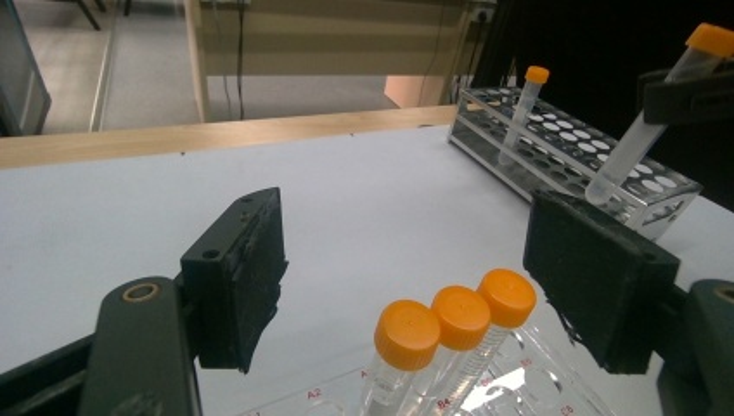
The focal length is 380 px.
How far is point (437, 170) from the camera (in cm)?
44.6
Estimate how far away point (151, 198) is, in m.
0.333
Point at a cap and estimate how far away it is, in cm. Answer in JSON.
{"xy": [506, 290], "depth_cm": 14.2}
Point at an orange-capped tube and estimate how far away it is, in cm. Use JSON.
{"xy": [409, 328], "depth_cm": 12.1}
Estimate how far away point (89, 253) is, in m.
0.275
